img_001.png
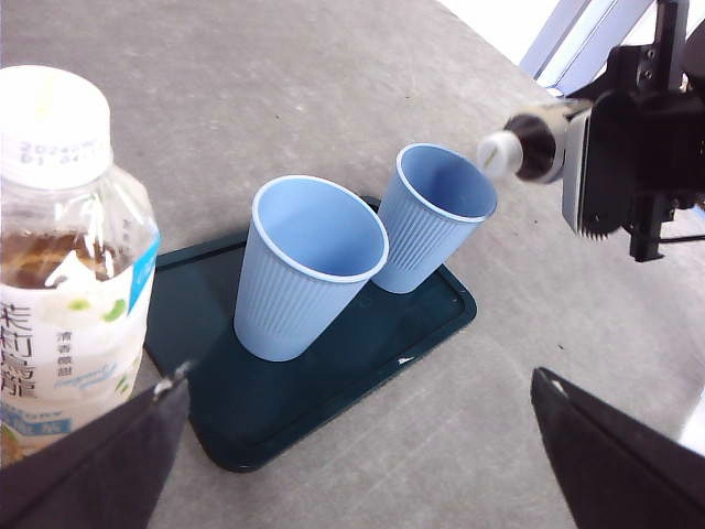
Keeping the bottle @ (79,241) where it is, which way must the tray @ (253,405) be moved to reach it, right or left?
left
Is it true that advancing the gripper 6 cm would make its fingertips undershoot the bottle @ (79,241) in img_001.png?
Nope.
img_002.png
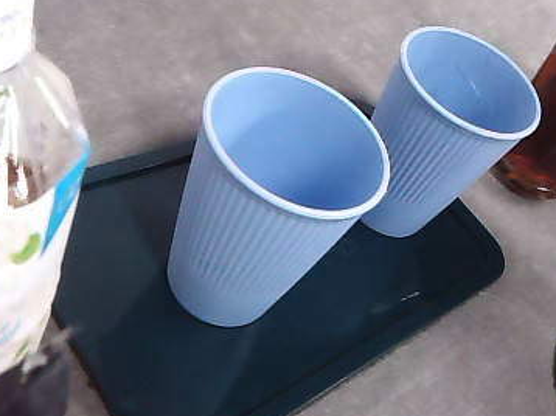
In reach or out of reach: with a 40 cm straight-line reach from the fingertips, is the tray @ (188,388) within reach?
Yep.
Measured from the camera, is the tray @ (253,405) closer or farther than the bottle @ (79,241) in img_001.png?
farther
